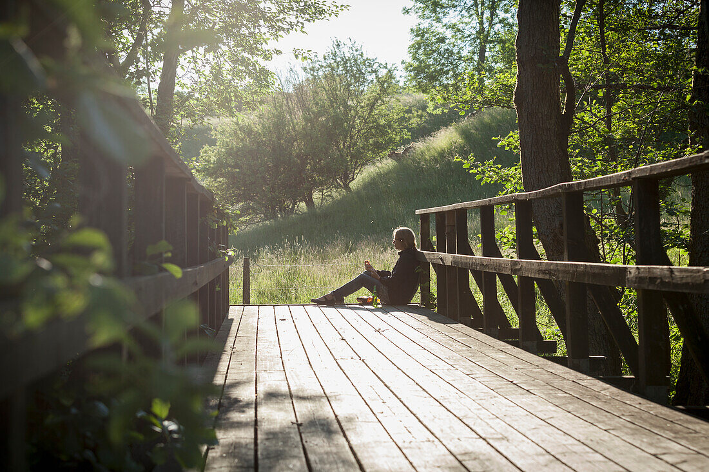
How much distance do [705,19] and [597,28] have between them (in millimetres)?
3039

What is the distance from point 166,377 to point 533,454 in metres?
1.76

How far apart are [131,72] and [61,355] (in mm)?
9657

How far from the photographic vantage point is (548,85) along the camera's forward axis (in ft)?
20.5

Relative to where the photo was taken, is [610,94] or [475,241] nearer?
[610,94]

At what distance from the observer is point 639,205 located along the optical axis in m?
3.00

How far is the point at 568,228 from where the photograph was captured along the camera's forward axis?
3762mm

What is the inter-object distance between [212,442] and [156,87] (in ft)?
38.3

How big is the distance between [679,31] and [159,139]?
667cm

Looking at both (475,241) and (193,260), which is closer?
(193,260)

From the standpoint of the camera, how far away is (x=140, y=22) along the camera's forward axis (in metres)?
9.27

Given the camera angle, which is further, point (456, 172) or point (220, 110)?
point (456, 172)

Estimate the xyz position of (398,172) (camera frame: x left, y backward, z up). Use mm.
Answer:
(-1880, -24844, 2717)

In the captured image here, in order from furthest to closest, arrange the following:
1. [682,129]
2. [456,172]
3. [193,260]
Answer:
[456,172] → [682,129] → [193,260]

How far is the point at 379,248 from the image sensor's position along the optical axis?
14.7m

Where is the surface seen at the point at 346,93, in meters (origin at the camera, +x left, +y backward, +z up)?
(0.36, -25.92, 6.36)

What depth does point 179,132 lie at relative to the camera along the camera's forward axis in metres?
11.2

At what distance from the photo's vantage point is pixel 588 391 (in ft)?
10.2

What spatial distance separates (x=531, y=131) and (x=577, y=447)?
15.1ft

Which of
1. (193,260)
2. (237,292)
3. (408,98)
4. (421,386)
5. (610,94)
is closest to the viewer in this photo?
(421,386)

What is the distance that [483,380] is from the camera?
3.44 meters

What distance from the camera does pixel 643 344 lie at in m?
2.97

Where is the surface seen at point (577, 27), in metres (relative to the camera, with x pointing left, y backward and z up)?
(-2.91, -7.62, 2.73)
